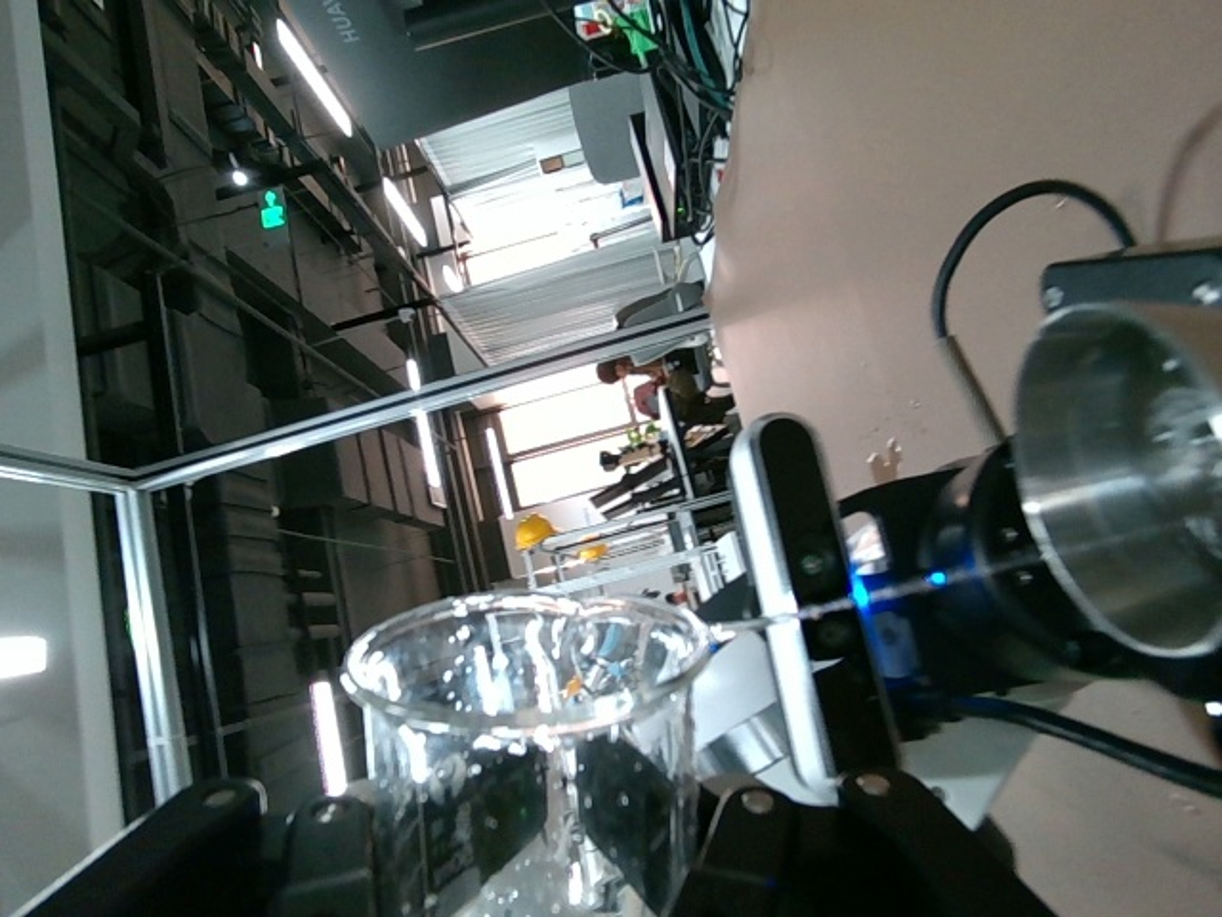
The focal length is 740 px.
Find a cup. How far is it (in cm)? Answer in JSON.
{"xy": [531, 759], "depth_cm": 9.7}
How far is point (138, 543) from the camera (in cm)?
135.0
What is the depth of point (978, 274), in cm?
39.2
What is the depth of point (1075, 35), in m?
0.28
